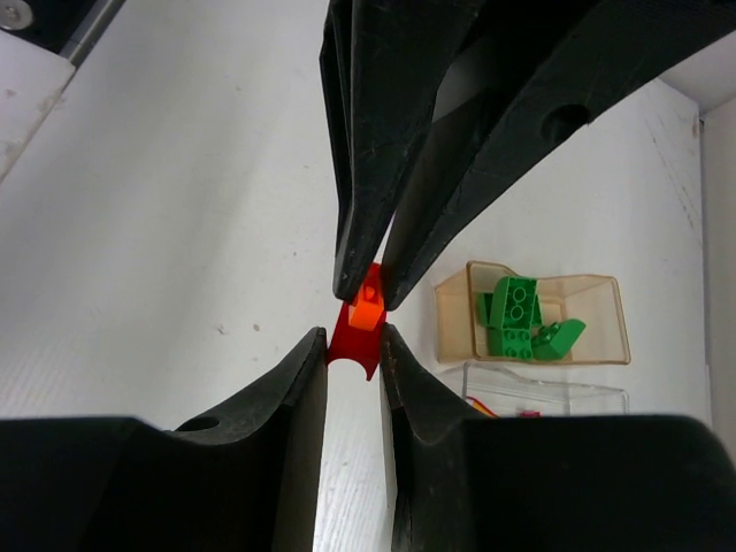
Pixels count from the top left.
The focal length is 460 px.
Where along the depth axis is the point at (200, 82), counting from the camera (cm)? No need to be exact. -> 40 cm
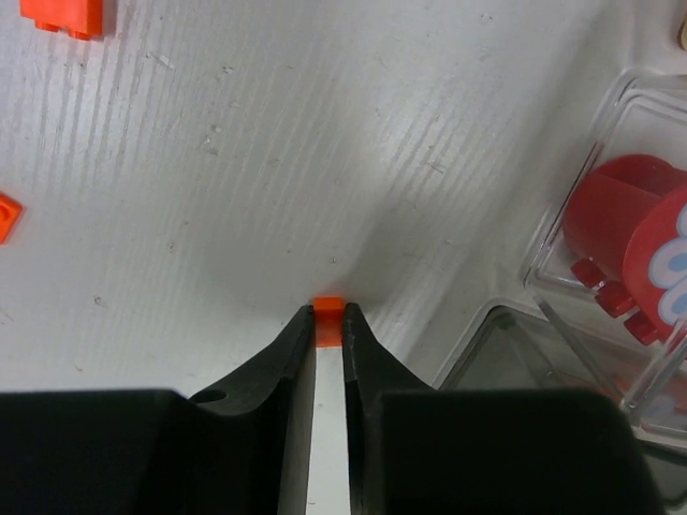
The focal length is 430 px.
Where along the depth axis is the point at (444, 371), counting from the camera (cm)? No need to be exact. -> 16 cm
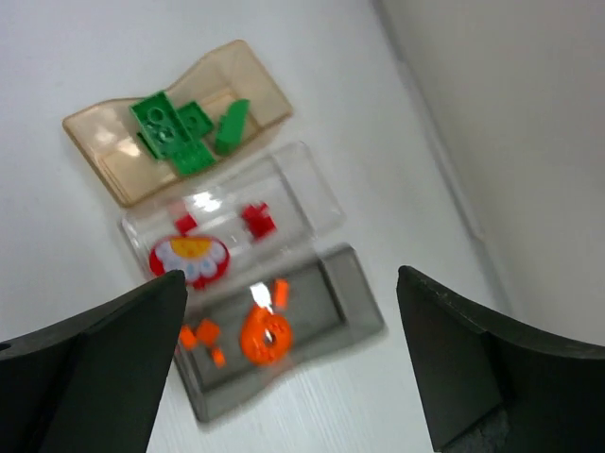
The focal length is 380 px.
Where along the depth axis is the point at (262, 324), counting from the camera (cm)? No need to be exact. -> 33 cm
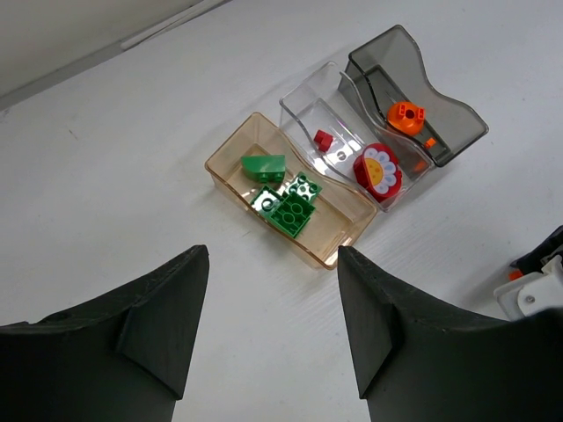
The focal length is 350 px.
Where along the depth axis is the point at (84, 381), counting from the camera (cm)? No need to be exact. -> 6 cm
